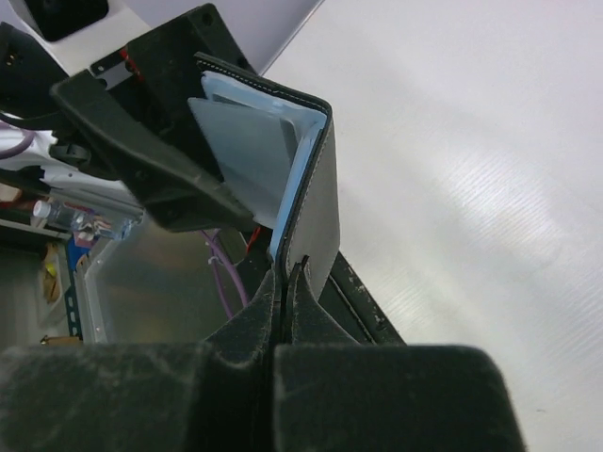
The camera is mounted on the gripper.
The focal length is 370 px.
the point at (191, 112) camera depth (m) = 0.22
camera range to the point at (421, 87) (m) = 0.49
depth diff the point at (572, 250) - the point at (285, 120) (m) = 0.18
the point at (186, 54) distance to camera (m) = 0.22
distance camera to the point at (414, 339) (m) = 0.42
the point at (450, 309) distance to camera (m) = 0.40
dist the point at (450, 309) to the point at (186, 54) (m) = 0.35
